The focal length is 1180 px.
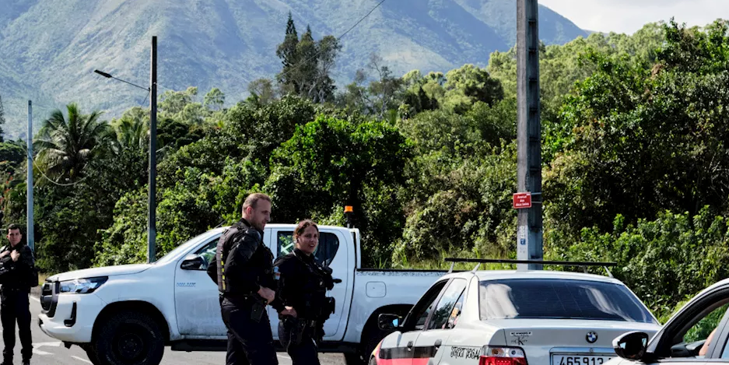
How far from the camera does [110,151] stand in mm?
66773

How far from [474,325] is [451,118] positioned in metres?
58.6

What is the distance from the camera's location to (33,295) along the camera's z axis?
39641 mm

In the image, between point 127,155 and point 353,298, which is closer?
point 353,298

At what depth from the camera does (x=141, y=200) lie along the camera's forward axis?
45953 millimetres

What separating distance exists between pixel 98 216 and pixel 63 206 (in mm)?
7421

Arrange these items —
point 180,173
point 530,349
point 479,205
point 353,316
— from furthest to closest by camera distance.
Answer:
point 180,173
point 479,205
point 353,316
point 530,349

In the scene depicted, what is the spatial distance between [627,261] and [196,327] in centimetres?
705

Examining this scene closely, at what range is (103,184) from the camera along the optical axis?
56.1 metres

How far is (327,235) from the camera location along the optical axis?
1529cm

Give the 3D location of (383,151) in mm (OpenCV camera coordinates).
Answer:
(522, -870, 33119)

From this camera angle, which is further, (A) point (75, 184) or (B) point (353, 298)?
(A) point (75, 184)

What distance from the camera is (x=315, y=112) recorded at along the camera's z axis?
4066cm

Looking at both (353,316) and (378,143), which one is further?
(378,143)

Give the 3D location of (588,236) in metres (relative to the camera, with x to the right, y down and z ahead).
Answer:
(3.83, 0.93, 20.21)

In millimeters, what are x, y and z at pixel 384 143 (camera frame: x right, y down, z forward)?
(567, -1089, 33186)

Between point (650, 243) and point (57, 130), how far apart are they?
187 ft

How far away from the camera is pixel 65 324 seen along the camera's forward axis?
48.5ft

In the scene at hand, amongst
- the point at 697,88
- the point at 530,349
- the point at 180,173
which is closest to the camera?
the point at 530,349

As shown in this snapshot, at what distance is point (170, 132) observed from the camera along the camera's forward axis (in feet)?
238

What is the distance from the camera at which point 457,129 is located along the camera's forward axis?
210 ft

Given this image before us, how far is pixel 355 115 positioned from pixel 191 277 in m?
20.9

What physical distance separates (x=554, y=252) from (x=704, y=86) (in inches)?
293
